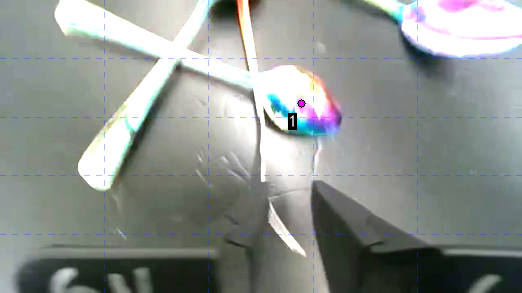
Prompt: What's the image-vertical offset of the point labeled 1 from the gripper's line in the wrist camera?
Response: Up by 2.7 cm.

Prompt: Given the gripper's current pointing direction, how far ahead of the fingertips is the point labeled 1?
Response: 5.1 cm.

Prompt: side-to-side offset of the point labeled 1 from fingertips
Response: Right by 1.0 cm.

